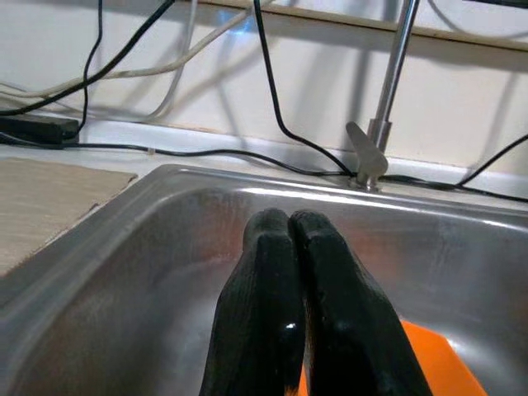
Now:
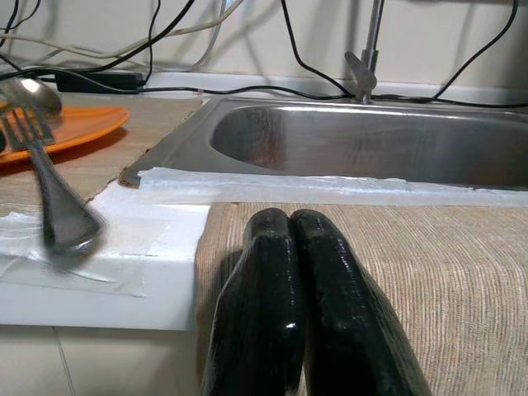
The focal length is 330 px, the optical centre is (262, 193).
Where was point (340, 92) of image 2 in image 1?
[337, 168]
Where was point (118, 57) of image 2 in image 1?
[45, 97]
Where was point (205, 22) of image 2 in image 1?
[162, 65]
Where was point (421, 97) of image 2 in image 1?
[444, 183]
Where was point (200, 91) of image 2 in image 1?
[150, 152]
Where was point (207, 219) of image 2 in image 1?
out of view
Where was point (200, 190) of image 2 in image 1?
out of view
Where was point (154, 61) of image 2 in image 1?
[96, 107]
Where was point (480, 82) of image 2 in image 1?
[523, 170]
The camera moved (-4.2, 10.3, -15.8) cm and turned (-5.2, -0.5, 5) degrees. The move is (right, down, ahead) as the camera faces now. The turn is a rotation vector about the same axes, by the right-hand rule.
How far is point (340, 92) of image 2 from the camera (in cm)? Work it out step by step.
Same point in image 1: (337, 168)
Lens distortion: small
Corrected for the turn = (337, 168) rotated by (5.2, 0.5, -5) degrees = (337, 131)
Parallax in y = 131 - 92 = 39 px
Pixels from centre = 131 - 193 = -62 px
Depth = (focal length × move down - pixels from centre × move ahead) / parallax = (330 × 10.3 - (-62) × (-15.8)) / 39 = (3399 - 979.6) / 39 = 2419.4 / 39 = 62.0 cm
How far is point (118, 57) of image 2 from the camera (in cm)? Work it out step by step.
Same point in image 1: (45, 97)
Lens distortion: small
Corrected for the turn = (45, 97) rotated by (5.2, 0.5, -5) degrees = (34, 84)
Parallax in x = 34 - 118 = -84 px
Pixels from centre = 34 - 262 = -228 px
Depth = (focal length × move right - pixels from centre × move ahead) / parallax = (330 × (-4.2) - (-228) × (-15.8)) / (-84) = (-1386 - 3602.4) / (-84) = -4988.4 / (-84) = 59.4 cm
